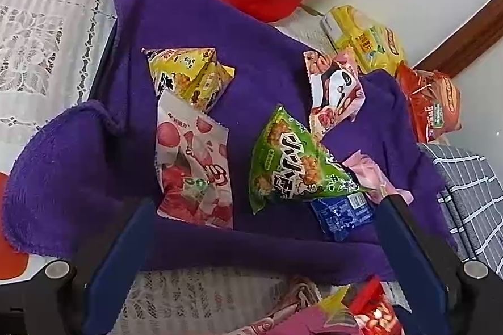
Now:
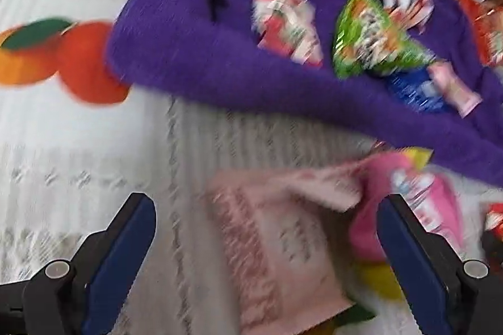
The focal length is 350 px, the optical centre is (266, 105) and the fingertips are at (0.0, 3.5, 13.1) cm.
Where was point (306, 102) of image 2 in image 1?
[213, 258]
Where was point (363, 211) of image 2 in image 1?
out of view
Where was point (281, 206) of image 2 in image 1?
out of view
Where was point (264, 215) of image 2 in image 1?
out of view
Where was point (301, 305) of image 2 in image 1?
out of view
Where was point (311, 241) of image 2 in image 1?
out of view
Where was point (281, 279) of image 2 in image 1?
out of view
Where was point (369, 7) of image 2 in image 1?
[289, 131]
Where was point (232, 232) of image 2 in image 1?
out of view
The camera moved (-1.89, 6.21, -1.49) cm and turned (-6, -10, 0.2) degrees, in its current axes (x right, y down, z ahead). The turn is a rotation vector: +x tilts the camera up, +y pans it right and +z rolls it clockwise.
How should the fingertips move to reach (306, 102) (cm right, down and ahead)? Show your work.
Same point in image 1: (213, 258)
Lens distortion: too large to triangulate
Depth by eye ≈ 18.8 cm
Right of the camera = (x − centre x) × depth ÷ focal length = (306 − 266) × 18.8 ÷ 350 = 2.1 cm
Down from the camera = (y − centre y) × depth ÷ focal length = (102 − 105) × 18.8 ÷ 350 = -0.2 cm
Offset = (right, down, depth) − fingertips = (2.1, -0.2, 18.8) − (0.0, 3.5, 13.1) = (2.1, -3.7, 5.7) cm
Between the fingers? no
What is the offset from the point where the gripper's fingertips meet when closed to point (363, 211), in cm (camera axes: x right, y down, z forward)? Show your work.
Same point in image 1: out of view, so can't triangulate
Depth by eye ≈ 14.4 cm
Right of the camera ≈ 4.3 cm
Down from the camera ≈ 4.6 cm
Offset = (right, down, depth) − fingertips = (4.3, 4.6, 14.4) − (0.0, 3.5, 13.1) = (4.3, 1.1, 1.3) cm
Between the fingers? maybe
